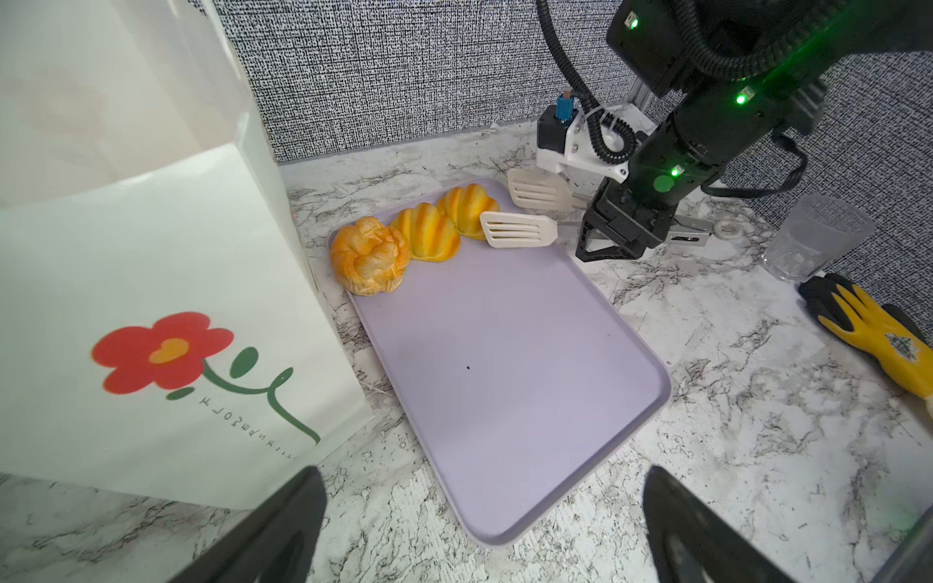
Question: Horizontally speaking, is the lilac tray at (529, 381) right of the tool tip? Return a boolean.
Answer: true

Question: Where does the white paper bag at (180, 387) sit, left or right, with respect to the gripper?
Answer: left

Question: Hey, is the orange-brown pastry at (371, 251) within 6in of your fingertips right now? Return a boolean.
Answer: false

Question: Robot self-check: advance 1.2in in gripper direction; still short of the white paper bag? Return a boolean.
Answer: true

